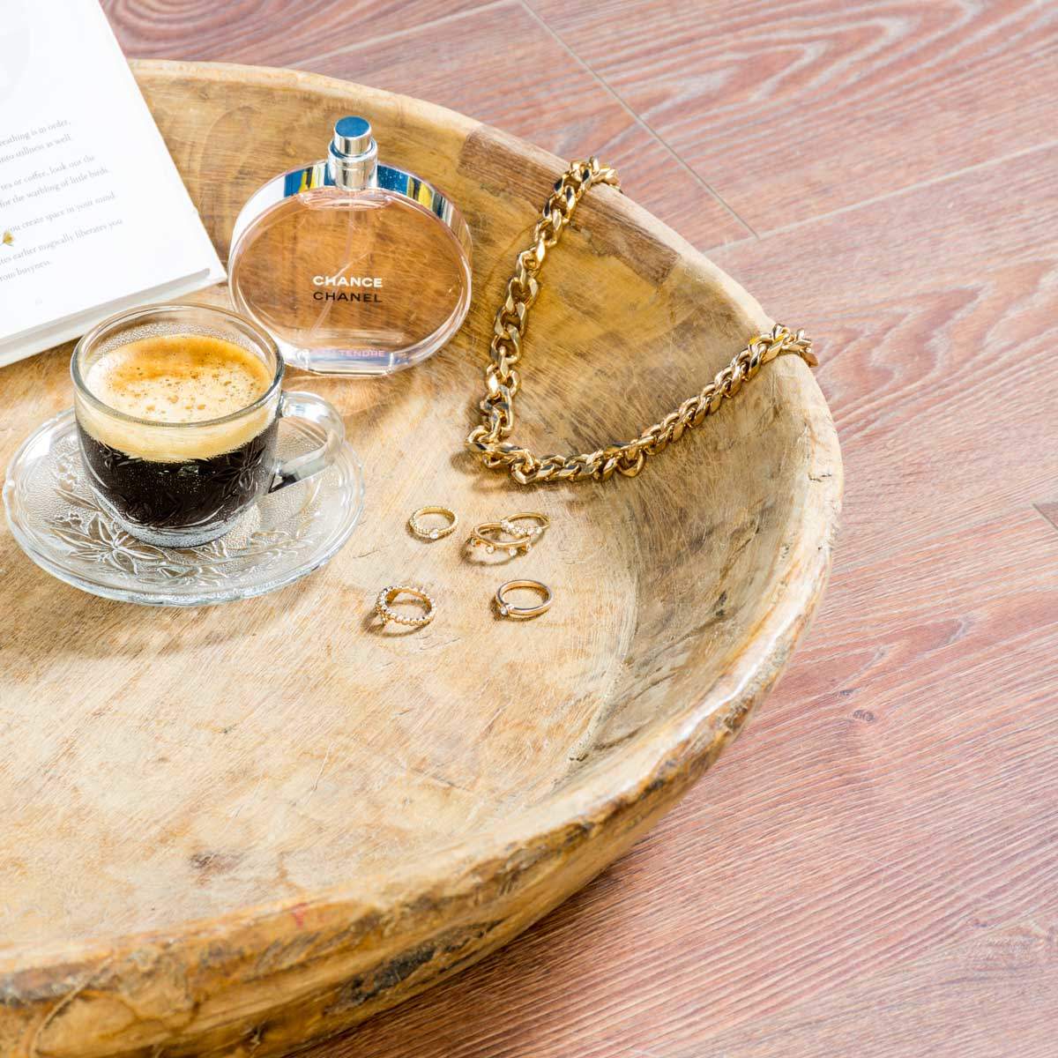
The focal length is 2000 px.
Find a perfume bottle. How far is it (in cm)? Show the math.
Pixel: (353, 261)
Edge pixels: (247, 202), (460, 324)
Apparent size = √((460 − 247)² + (324 − 202)²) = 245 px
Physical size ≈ 9.3 cm
Depth = focal length × physical size / apparent size = 2000 × 9.3 / 245 = 75.9 cm
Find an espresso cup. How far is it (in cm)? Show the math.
Pixel: (186, 421)
Edge pixels: (74, 355), (298, 480)
Apparent size = √((298 − 74)² + (480 − 355)²) = 257 px
Physical size ≈ 8.6 cm
Depth = focal length × physical size / apparent size = 2000 × 8.6 / 257 = 66.9 cm
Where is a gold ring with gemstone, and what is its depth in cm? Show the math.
Pixel: (495, 540)
Edge pixels: (471, 533), (531, 546)
Apparent size = √((531 − 471)² + (546 − 533)²) = 61 px
Physical size ≈ 2.2 cm
Depth = focal length × physical size / apparent size = 2000 × 2.2 / 61 = 72.1 cm
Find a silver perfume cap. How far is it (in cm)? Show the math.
Pixel: (353, 153)
Edge pixels: (353, 116), (353, 189)
Apparent size = 189 − 116 = 73 px
Physical size ≈ 2.6 cm
Depth = focal length × physical size / apparent size = 2000 × 2.6 / 73 = 71.2 cm
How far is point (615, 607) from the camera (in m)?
0.69
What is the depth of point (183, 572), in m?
0.67
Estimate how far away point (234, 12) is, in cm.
96.0
